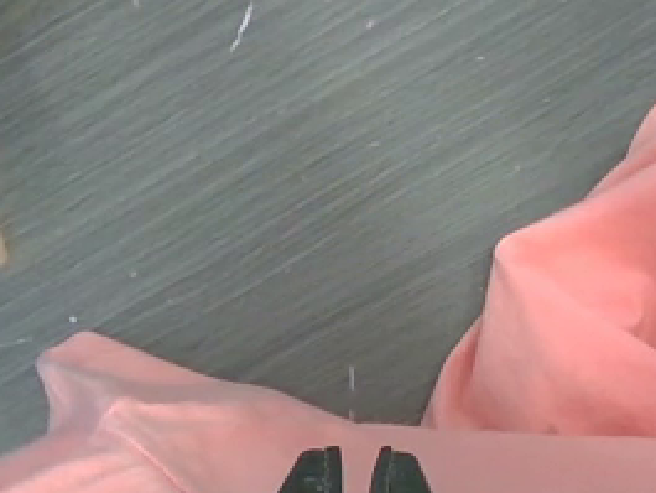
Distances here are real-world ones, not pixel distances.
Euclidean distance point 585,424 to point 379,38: 20.2 centimetres
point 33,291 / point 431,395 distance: 19.9 centimetres
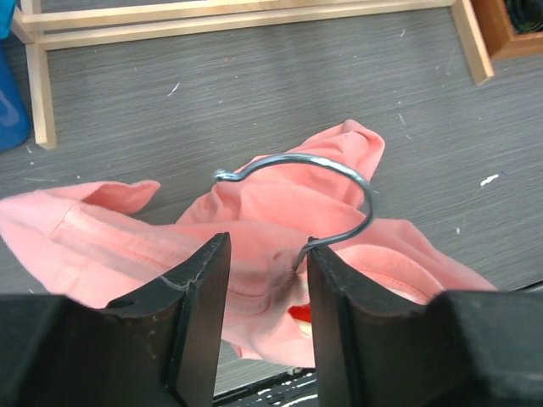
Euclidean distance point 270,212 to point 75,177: 23.9 centimetres
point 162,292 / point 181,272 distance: 1.5 centimetres
